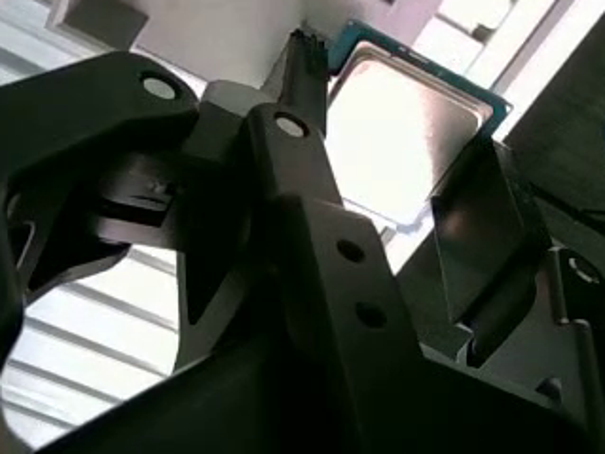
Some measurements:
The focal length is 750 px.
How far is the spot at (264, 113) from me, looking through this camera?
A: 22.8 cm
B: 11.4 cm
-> B
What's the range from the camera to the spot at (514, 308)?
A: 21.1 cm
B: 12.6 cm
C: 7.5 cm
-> B
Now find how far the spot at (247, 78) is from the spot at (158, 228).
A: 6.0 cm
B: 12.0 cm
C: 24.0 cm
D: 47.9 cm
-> C
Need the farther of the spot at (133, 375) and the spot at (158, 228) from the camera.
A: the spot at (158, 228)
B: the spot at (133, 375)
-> B
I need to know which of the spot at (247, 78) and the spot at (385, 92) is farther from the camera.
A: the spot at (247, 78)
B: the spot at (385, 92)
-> A
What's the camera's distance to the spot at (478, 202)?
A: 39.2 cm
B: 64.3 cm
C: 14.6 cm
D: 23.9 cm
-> C
